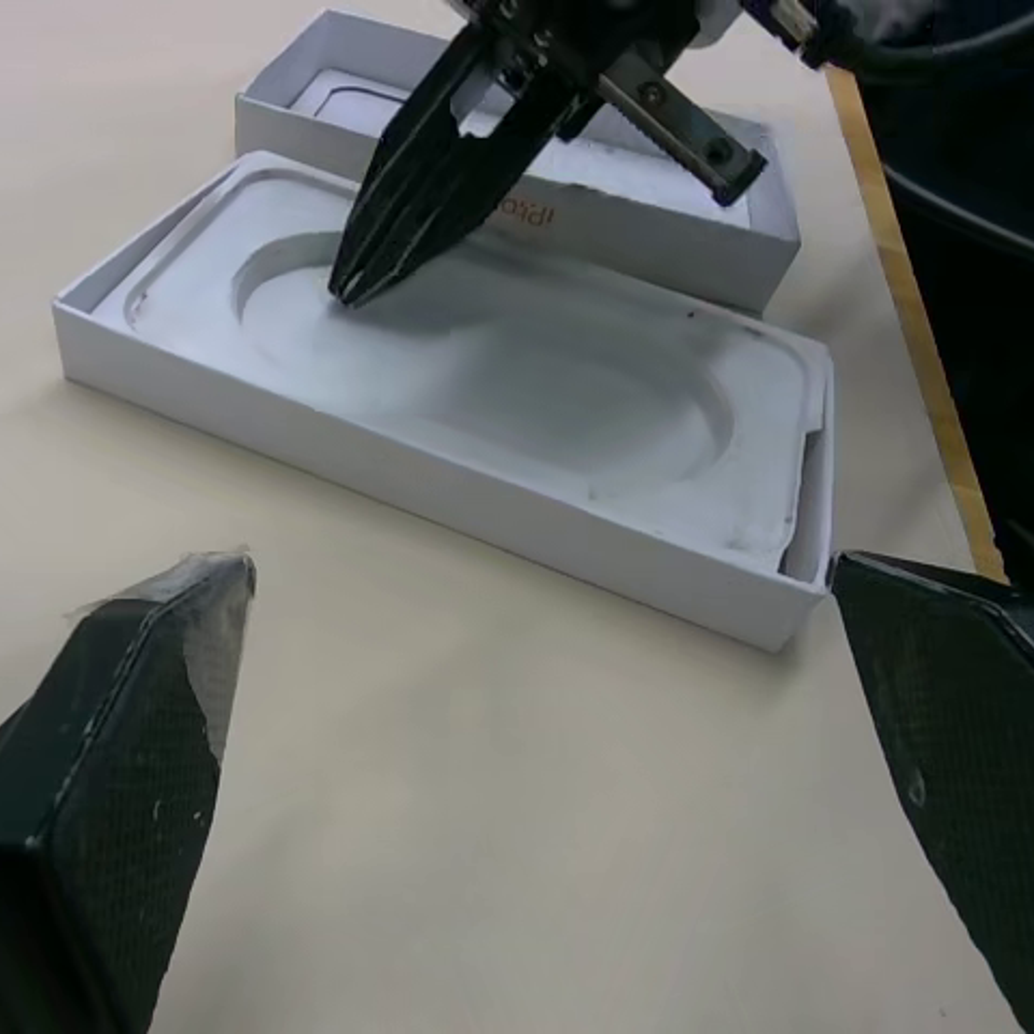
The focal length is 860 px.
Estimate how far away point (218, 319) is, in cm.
19.6
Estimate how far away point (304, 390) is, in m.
0.193
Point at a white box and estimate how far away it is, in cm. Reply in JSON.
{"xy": [587, 511], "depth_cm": 16.8}
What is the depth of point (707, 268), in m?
0.262
